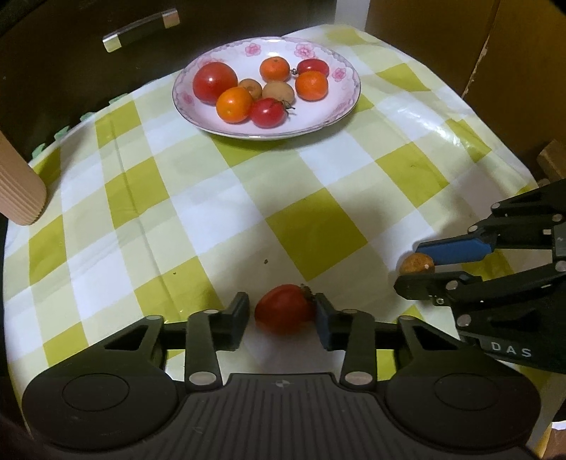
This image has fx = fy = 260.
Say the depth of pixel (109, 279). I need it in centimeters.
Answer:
17.2
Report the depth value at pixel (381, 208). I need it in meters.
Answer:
0.202
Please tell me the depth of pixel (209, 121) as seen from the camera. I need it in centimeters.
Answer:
21.7
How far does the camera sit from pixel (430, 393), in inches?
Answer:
1.9
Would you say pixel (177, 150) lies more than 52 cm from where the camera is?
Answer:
No
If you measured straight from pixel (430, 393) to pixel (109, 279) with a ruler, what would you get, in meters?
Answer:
0.209
